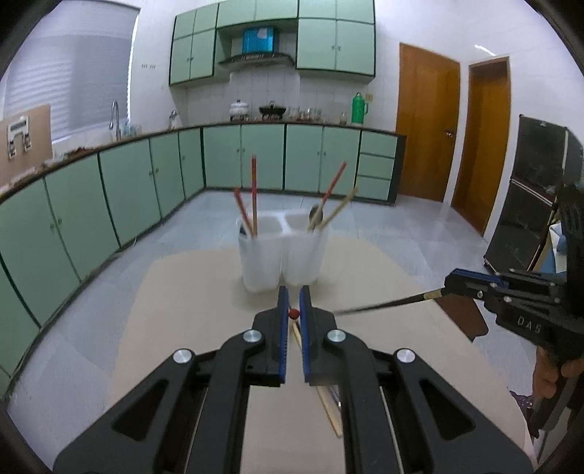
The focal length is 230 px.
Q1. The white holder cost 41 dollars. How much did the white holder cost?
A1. 41 dollars

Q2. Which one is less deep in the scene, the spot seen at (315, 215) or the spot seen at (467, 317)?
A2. Between the spot seen at (315, 215) and the spot seen at (467, 317), the one closer to the camera is the spot seen at (315, 215).

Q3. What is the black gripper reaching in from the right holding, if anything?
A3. It is holding a long, thin, dark stick.

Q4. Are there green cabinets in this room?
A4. Yes, there are.

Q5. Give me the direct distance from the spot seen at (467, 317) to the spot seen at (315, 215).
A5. The spot seen at (467, 317) and the spot seen at (315, 215) sit about 0.753 m from each other.

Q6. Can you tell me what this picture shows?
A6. It shows a kitchen with pale green cabinets and a beige table, where a white holder has thin sticks standing in it and black grippers reach in from the bottom and the right.

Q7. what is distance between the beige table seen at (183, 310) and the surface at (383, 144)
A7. A string stretched from the beige table seen at (183, 310) to the surface at (383, 144) would measure 2.154 m.

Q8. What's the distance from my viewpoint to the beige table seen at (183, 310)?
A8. The beige table seen at (183, 310) lies at roughly 0.336 m from the camera.

